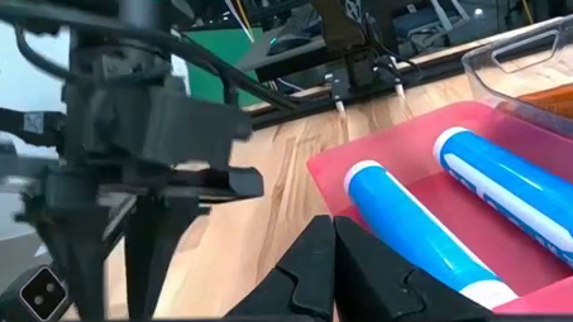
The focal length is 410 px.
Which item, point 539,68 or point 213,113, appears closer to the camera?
point 213,113

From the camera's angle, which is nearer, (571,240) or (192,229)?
(571,240)

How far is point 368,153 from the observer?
1.415ft

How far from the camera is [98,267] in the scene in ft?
0.724

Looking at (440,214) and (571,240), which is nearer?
(571,240)

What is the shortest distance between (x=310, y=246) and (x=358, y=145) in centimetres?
35.7

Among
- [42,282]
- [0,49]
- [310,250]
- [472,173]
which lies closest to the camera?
[310,250]

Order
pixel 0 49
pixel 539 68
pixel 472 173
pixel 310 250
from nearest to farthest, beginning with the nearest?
pixel 310 250 → pixel 472 173 → pixel 539 68 → pixel 0 49

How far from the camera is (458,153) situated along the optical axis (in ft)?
1.205

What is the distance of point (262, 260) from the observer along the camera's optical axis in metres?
0.402

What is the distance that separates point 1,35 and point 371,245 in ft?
10.314

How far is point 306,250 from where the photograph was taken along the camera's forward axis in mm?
82

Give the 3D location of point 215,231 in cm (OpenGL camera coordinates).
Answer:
(-8.2, -8.3, -48.1)

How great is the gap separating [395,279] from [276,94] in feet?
2.372

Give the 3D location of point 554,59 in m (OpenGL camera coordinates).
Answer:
(0.402, 0.152, -0.597)

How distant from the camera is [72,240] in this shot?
209 mm

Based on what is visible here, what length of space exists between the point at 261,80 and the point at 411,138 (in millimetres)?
689

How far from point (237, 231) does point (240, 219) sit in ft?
0.082

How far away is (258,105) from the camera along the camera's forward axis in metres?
0.837

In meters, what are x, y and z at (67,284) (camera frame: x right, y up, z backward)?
(-0.114, -0.065, -0.216)

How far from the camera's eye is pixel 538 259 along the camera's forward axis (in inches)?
11.38

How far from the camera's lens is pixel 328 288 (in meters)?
0.067

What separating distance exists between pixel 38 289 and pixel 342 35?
55.7cm
